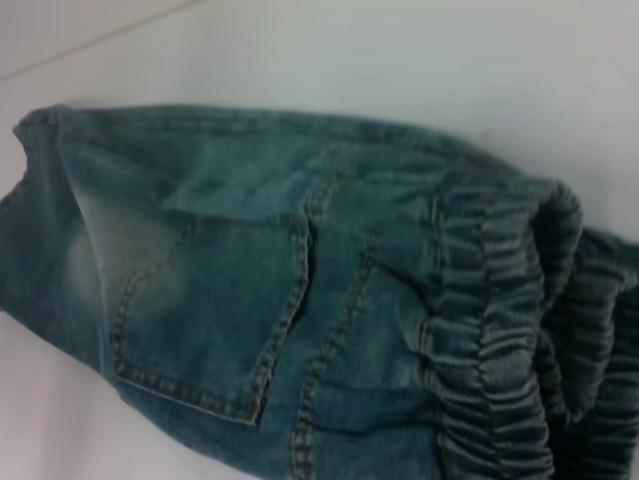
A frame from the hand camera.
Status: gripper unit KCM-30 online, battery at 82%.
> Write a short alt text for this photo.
Blue denim garment with a gathered waistband and a stitched pocket, lying on a pale surface.
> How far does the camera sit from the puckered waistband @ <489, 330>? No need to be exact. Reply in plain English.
8 in, roughly.
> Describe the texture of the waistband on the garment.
The waistband is gathered into many puckered ridges, as elasticated fabric usually is.
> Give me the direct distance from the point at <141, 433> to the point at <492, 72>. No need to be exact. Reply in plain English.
They're about 12 in apart.
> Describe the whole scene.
A pair of blue denim bottoms with a gathered waistband lies on its side on a plain, pale surface. A stitched patch pocket is visible on the denim, and a thin line crosses the pale surface at the upper left. The picture is dim and slightly blurry.
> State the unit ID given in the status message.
The unit ID is KCM-30.
